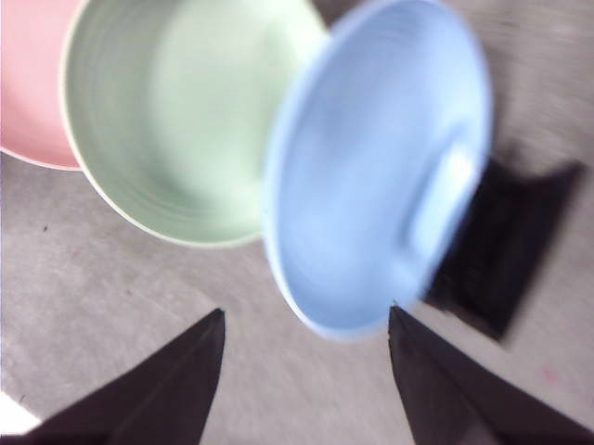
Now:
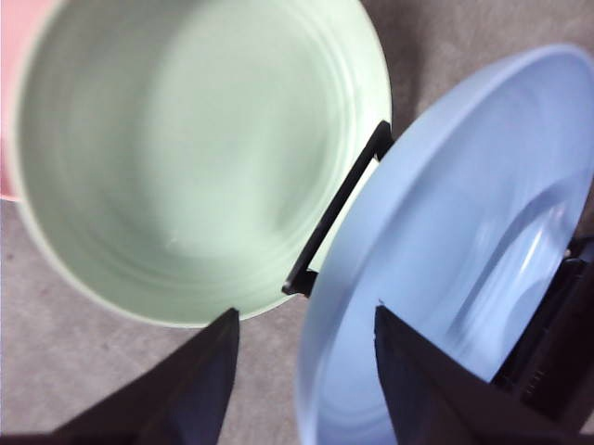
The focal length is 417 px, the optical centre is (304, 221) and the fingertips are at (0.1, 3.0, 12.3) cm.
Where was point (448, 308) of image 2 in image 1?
[392, 224]
